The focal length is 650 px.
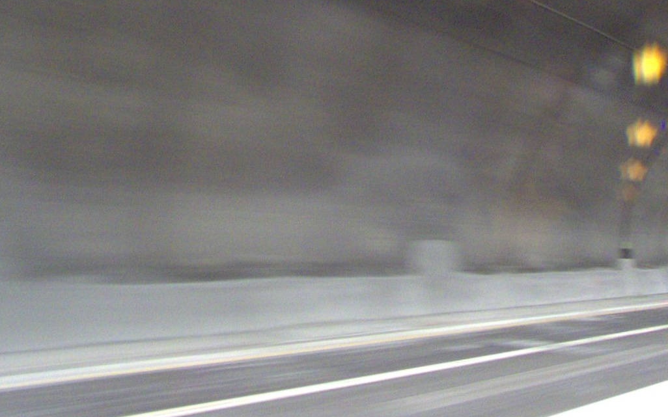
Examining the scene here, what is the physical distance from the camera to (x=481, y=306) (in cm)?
1527

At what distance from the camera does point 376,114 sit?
1268 centimetres

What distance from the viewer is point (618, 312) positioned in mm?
15957

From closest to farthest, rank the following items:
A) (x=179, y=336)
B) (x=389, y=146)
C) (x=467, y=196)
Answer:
(x=179, y=336)
(x=389, y=146)
(x=467, y=196)

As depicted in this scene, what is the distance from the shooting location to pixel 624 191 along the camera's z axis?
67.4ft

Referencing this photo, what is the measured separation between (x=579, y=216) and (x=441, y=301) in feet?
22.8

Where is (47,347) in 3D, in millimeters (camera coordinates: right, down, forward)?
(-3881, 1818, 8564)

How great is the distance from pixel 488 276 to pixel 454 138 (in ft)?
11.6

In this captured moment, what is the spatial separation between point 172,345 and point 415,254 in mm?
6470

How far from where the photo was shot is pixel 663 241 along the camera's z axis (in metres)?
23.2

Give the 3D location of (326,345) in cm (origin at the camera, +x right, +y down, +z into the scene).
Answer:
(-11, 208, 1006)

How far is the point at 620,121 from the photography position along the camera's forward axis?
720 inches

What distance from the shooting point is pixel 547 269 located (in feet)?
57.9

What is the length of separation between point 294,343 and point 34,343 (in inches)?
145

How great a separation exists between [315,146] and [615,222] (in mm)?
12688

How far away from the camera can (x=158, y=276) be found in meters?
9.98

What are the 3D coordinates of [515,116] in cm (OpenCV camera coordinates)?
(423, -204, 1532)

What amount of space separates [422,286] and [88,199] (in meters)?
7.47

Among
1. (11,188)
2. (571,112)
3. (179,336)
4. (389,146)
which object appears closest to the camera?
(11,188)

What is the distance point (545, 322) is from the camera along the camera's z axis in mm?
13514

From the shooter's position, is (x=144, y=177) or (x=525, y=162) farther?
(x=525, y=162)

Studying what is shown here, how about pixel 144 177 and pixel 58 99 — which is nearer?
pixel 58 99

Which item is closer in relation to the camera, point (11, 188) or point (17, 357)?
point (17, 357)
